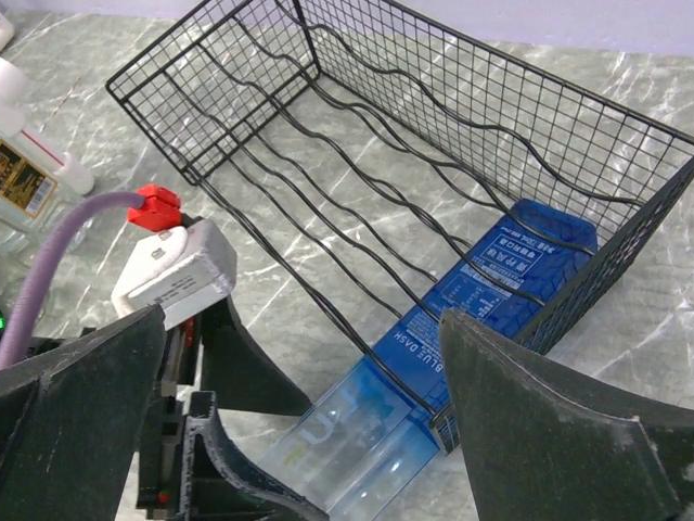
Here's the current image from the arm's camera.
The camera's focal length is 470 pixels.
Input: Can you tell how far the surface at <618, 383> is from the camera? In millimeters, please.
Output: Roughly 344 mm.
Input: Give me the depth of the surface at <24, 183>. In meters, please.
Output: 0.430 m.
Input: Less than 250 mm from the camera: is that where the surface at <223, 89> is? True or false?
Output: False
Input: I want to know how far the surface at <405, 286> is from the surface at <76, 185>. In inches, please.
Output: I'd say 15.0 in.
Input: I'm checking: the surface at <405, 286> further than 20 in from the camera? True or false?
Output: False
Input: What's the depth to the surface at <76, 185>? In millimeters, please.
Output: I'd say 505 mm.
